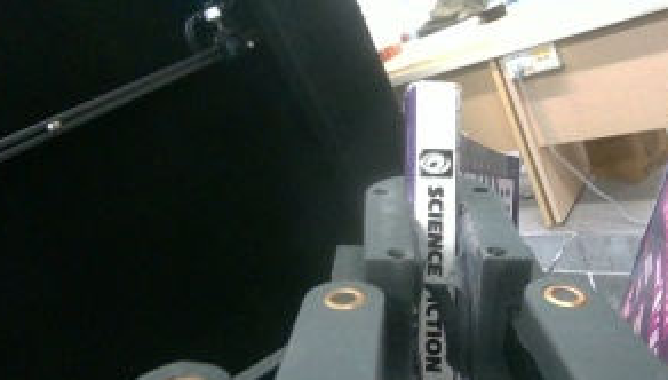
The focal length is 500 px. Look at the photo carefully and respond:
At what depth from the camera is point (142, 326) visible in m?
1.330

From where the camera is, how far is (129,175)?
4.308 feet

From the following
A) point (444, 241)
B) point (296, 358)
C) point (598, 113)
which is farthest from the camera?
point (598, 113)

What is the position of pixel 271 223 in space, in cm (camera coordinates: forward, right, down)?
(158.6, -19.1, 10.4)

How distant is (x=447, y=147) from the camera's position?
0.305 feet

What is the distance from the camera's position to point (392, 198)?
0.102 m

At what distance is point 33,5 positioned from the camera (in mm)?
1194

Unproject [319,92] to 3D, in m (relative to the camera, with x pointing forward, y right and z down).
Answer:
(1.595, -0.043, -0.310)

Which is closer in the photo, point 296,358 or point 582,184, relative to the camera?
point 296,358

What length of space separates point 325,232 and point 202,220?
0.454m

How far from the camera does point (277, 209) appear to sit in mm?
1604

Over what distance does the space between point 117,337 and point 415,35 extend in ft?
4.967

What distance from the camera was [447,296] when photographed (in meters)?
0.087

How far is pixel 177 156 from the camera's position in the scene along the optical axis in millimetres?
1395

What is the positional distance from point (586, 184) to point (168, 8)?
1623 mm

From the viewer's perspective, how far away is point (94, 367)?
4.117 feet

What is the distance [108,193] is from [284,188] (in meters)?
0.524

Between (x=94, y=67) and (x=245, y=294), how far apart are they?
737 mm

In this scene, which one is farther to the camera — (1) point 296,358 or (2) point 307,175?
(2) point 307,175

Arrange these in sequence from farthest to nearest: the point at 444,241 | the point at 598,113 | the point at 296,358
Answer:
the point at 598,113 → the point at 444,241 → the point at 296,358

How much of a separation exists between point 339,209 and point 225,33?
2.263 ft

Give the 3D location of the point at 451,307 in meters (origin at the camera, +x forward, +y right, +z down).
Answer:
(0.086, 0.021, 0.021)

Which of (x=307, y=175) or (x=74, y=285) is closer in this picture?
(x=74, y=285)
